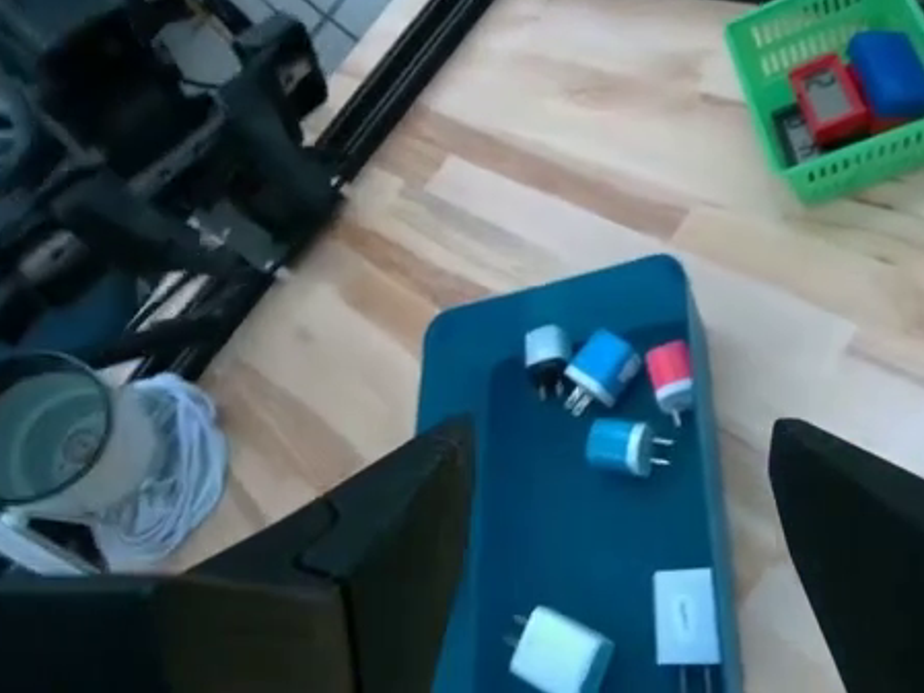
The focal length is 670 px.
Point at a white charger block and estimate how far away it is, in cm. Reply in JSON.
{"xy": [682, 587], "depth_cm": 35.6}
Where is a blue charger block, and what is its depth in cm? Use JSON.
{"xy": [887, 66], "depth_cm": 41.5}
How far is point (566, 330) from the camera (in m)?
0.47
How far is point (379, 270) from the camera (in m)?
0.62
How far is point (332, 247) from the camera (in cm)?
67.1
